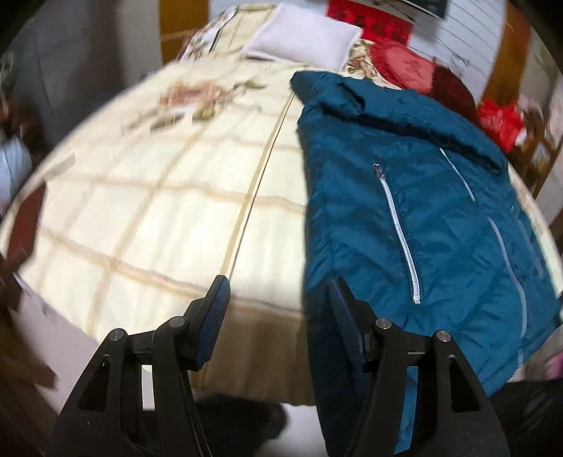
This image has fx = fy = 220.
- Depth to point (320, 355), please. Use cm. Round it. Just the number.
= 11
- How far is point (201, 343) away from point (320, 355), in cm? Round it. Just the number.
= 7
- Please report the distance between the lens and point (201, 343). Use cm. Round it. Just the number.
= 7
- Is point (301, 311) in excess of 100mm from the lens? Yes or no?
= Yes
